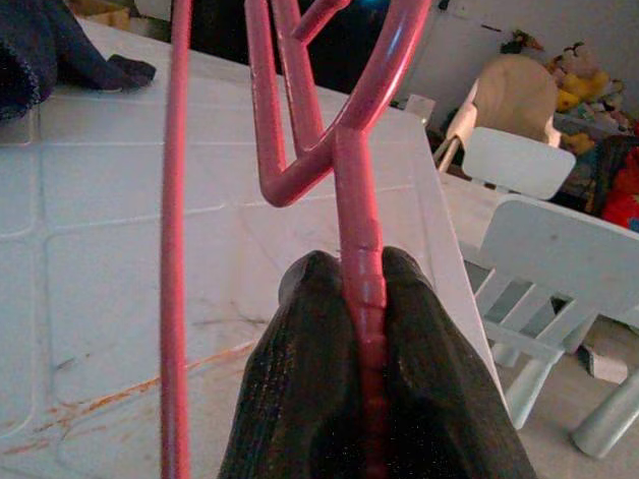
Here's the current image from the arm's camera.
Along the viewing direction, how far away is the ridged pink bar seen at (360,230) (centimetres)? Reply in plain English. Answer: From where the picture was taken, the ridged pink bar seen at (360,230) is about 7.5 cm away.
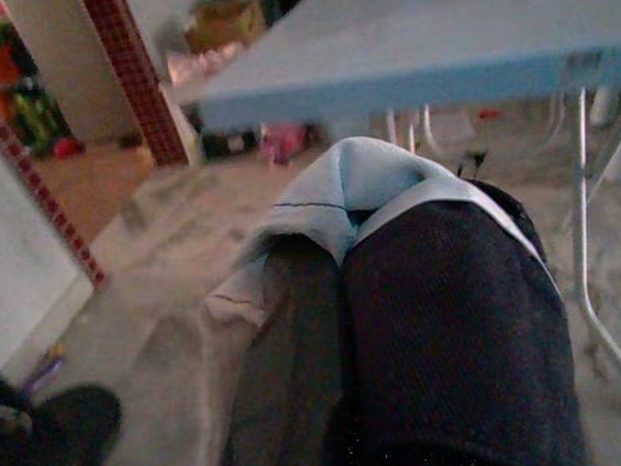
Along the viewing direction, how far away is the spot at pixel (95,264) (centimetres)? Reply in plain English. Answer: From where the picture was taken, the spot at pixel (95,264) is about 139.2 cm away.
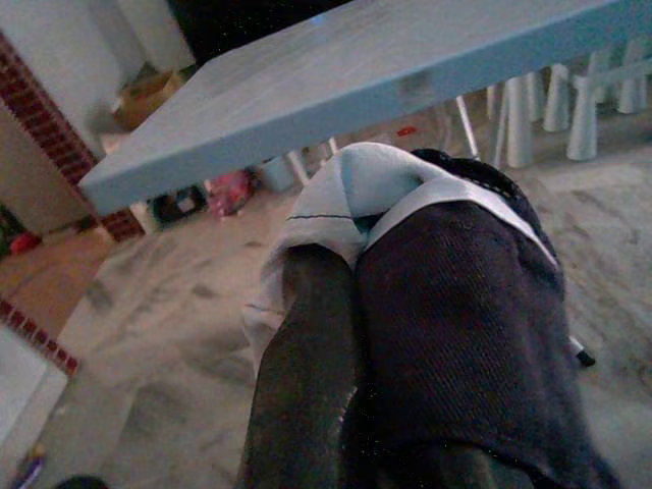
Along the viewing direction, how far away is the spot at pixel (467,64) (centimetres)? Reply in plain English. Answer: From where the picture was taken, the spot at pixel (467,64) is about 36.2 cm away.
